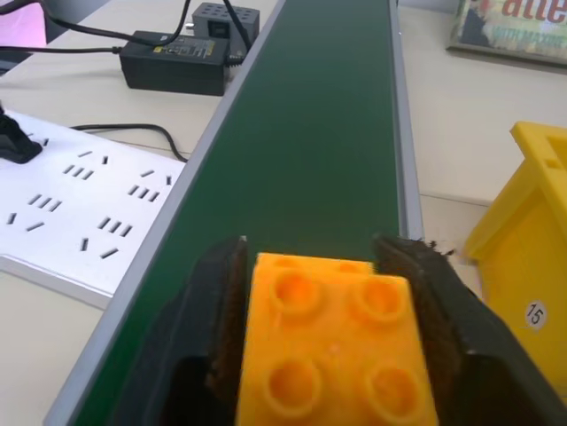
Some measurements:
distance from the surface at (391,315) to the surface at (343,70)?
17.7 centimeters
Estimate the true distance between the surface at (228,108) and the surface at (274,211).
7.1 centimeters
Which is farther away in this picture, the surface at (222,76) or the surface at (343,70)?
the surface at (222,76)
How far is the surface at (324,161) from the surface at (222,76)?
19.2 centimeters
Is the distance from the camera to the surface at (391,315) smaller than the distance from the camera to the surface at (228,108)?
yes
Compute the depth of the surface at (274,211) in camera coordinates.
13.2 centimeters
